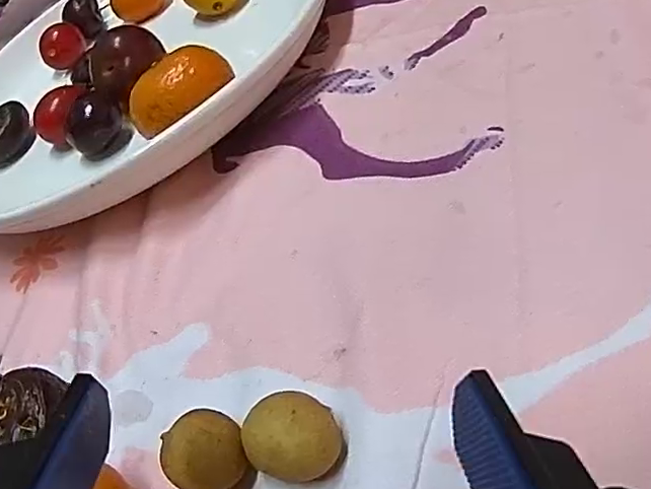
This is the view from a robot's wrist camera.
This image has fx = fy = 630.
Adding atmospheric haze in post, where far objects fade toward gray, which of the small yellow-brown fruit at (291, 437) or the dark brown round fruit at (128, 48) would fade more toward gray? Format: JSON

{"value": "the dark brown round fruit"}

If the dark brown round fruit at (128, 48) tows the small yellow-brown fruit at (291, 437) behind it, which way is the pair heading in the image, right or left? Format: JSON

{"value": "left"}

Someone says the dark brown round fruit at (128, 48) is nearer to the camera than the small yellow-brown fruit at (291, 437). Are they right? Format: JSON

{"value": "no"}

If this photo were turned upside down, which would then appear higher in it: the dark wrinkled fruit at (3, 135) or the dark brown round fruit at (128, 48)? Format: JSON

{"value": "the dark wrinkled fruit"}

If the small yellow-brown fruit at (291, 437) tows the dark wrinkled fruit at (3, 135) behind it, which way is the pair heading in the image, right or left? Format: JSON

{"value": "right"}

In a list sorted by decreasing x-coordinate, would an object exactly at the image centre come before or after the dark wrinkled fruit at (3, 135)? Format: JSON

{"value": "before"}

